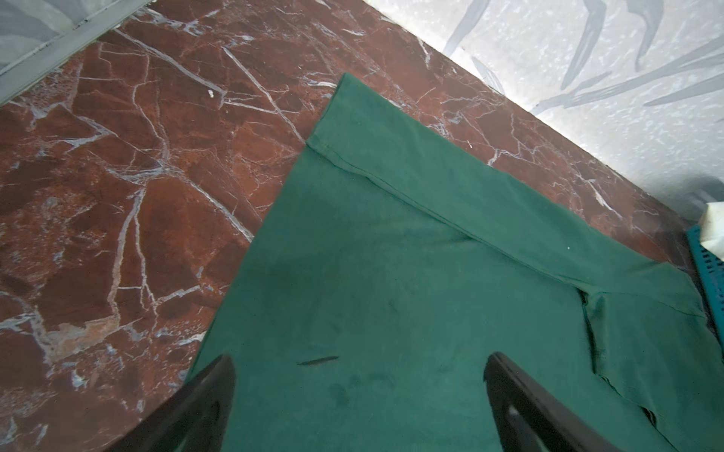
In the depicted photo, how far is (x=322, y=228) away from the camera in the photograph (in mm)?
238

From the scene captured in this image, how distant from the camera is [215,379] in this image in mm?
84

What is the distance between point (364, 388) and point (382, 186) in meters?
0.18

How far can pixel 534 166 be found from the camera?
0.40 m

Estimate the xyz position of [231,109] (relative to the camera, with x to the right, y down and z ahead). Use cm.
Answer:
(-12.7, -10.5, 24.9)

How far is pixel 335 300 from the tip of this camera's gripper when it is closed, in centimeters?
12.6

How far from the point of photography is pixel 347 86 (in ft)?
1.04

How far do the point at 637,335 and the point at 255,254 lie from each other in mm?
493

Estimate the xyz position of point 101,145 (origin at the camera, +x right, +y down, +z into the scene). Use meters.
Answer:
(-0.202, -0.057, 0.198)

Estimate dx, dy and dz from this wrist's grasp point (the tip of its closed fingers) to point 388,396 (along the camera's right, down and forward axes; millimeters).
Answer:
(23, 79, 112)

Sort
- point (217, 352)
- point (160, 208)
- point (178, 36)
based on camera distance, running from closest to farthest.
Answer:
point (217, 352) < point (160, 208) < point (178, 36)

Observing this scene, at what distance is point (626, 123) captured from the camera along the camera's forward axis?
467 mm

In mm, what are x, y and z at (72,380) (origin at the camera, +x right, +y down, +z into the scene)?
(-168, 86, 149)

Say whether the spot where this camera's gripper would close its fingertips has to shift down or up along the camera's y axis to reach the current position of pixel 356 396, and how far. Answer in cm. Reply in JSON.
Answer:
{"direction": "down", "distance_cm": 7.4}

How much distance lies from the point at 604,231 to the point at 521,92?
26.7cm

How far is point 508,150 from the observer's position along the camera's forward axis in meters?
0.39

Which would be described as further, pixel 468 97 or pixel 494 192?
pixel 468 97

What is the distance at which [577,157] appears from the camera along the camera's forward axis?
46.5 cm

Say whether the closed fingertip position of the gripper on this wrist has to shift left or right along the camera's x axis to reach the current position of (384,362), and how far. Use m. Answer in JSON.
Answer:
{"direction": "right", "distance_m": 0.021}

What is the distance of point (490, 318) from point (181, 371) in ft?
0.90

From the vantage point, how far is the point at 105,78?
0.713 ft

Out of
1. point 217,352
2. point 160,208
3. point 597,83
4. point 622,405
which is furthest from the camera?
point 597,83

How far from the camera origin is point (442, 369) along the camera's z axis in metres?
0.23

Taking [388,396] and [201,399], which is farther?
[388,396]

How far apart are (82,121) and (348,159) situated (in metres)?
0.22

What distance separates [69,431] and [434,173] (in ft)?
1.15
